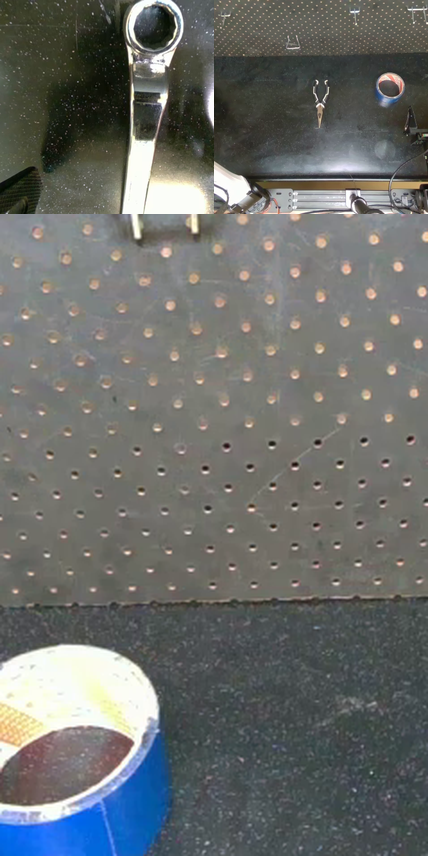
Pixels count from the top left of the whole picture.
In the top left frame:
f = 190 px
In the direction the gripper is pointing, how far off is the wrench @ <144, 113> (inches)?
0.2
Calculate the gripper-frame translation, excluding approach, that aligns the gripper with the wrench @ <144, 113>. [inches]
right by 0.3, up by 1.4
